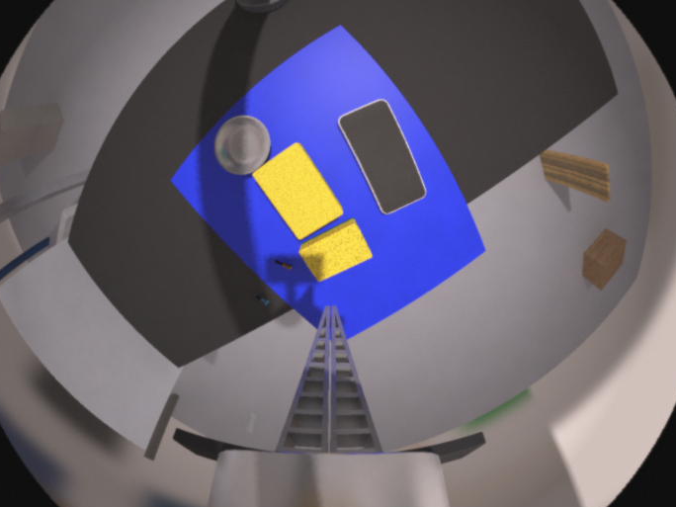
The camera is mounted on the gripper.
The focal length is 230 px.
[request] Does the phone near (382,155) or the bolt near (284,265) sit farther from the camera?
[reply] The bolt
[request] depth check: the bowl near (242,144) vs the point at (230,360), which is farther
[reply] The point at (230,360)
[request] Let me check the distance from the bolt near (284,265) to the sponge near (298,191).
[reply] About 128 millimetres
[request] How much extra depth does the point at (585,249) have over the point at (445,156)?
[reply] About 1118 millimetres
